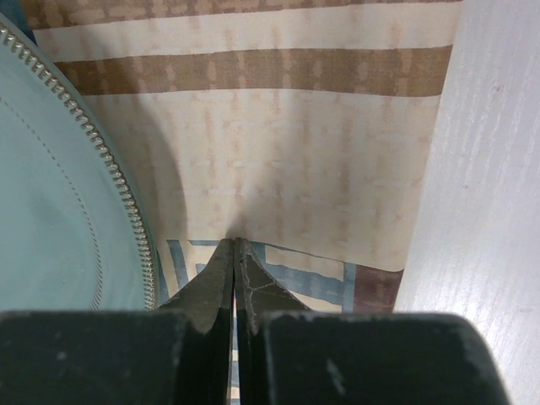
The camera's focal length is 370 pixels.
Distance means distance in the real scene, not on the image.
Query: What distance is there between the spot at pixel x=33, y=56 and the spot at pixel x=272, y=291?
Result: Around 101 mm.
Query: Less than 45 mm between the lens and the spot at pixel x=33, y=56? Return a boolean.
Result: False
Query: I'd like to know how much farther the spot at pixel x=185, y=269 is than the spot at pixel x=3, y=118 from where the camera is.
Result: Around 33 mm.
Query: Which is further into the scene, the spot at pixel x=272, y=291 or the spot at pixel x=7, y=17?
Result: The spot at pixel x=7, y=17.
Query: Work out how far the spot at pixel x=503, y=132 is from the camera's viewpoint.
Result: Around 121 mm.
Query: Taking depth into account, what's the distance between the spot at pixel x=185, y=269 and the spot at pixel x=7, y=17?
Result: Around 113 mm.
